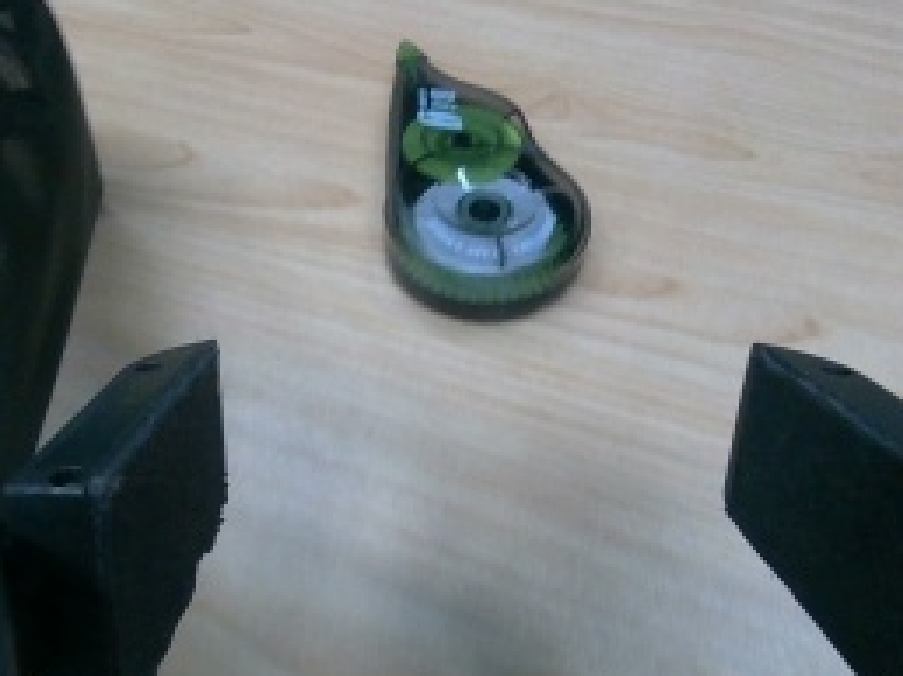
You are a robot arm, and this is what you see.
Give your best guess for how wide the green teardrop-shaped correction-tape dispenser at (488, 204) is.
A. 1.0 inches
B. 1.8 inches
B
